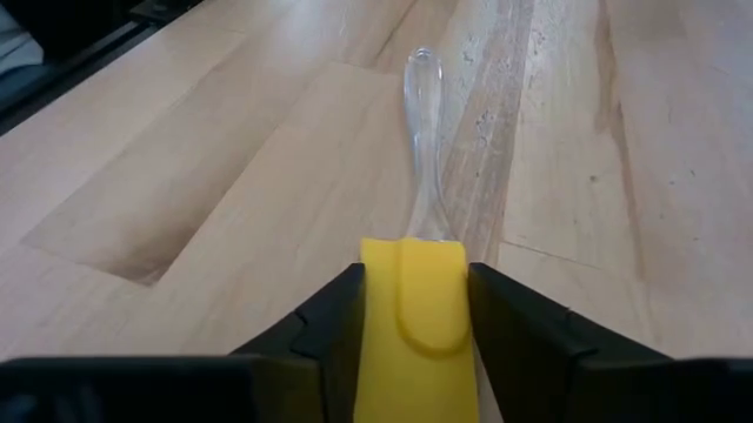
Lining my fingers up with the spatula at (411,293) takes a sideways move of 0.002 m left.
